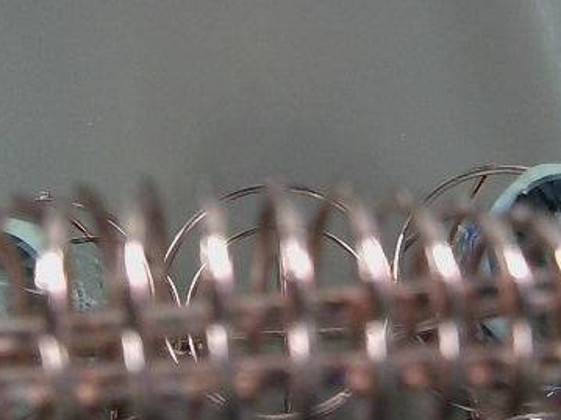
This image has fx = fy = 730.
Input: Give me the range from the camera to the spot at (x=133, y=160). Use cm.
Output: Roughly 40.8 cm.
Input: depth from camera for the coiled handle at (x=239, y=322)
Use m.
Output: Estimated at 0.145 m.
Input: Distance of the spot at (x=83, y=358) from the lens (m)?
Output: 0.135 m from the camera.
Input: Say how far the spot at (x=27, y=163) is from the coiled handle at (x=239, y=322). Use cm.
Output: The distance is about 30.1 cm.
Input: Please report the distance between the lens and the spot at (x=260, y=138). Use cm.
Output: About 40.9 cm from the camera.
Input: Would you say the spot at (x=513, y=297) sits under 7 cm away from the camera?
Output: no
